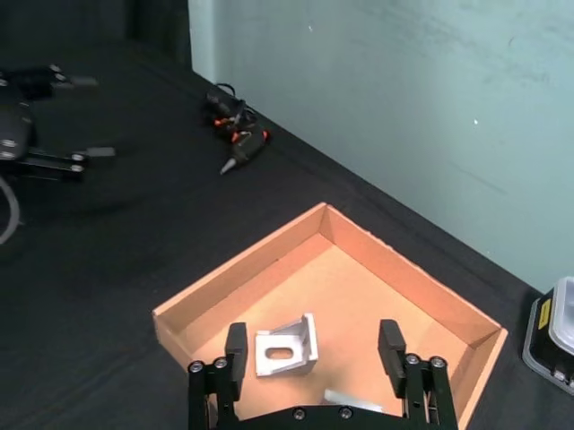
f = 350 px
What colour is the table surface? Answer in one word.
Black
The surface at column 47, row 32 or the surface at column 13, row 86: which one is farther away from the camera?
surface at column 47, row 32
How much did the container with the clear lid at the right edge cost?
I can't tell its price from the photo.
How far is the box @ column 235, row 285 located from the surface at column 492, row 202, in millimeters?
546
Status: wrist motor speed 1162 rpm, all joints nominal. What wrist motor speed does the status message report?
The reported wrist motor speed is 1162 rpm.
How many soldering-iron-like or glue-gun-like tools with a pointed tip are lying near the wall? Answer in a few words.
Just one
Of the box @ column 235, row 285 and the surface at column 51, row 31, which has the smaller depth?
box @ column 235, row 285
